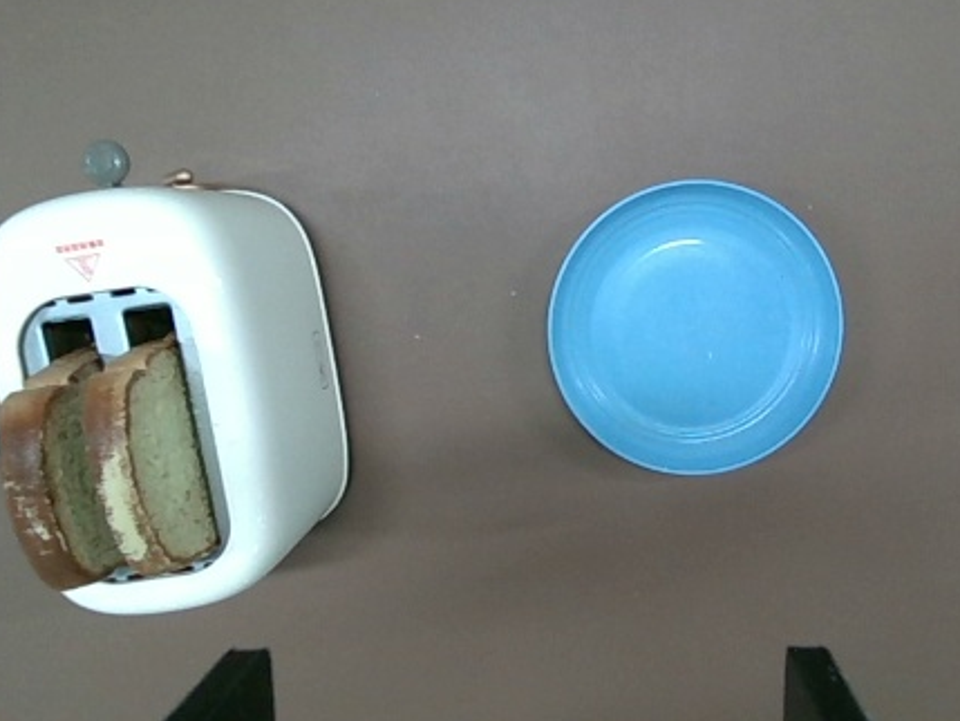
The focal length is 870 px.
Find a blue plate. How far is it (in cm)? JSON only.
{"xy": [697, 305], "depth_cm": 59.8}
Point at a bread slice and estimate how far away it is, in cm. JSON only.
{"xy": [148, 473], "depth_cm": 39.7}
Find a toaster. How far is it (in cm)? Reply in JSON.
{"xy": [115, 267], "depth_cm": 43.2}
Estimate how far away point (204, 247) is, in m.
0.44
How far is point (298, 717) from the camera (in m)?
0.63
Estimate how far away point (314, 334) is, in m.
0.55
